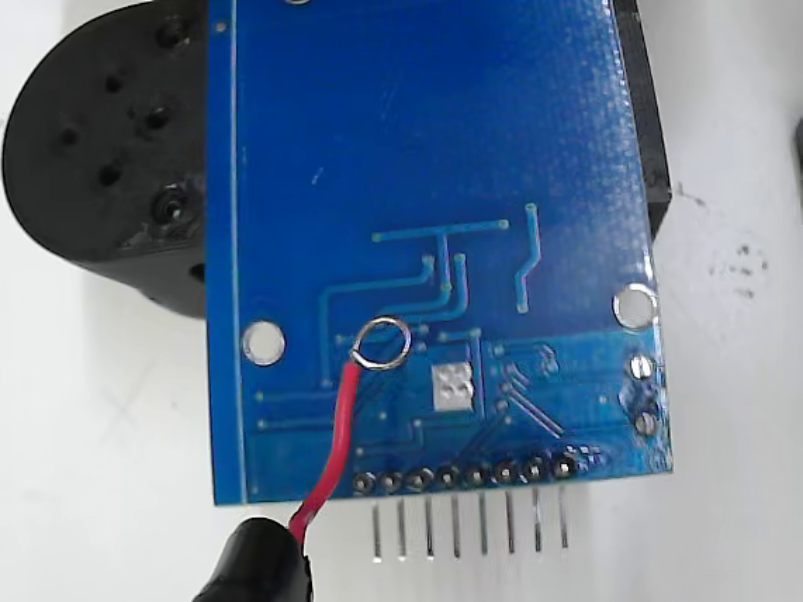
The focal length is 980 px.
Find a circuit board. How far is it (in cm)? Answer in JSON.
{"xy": [424, 162], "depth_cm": 18.4}
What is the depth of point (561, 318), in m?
0.177
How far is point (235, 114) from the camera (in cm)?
19.2
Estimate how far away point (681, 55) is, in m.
0.261
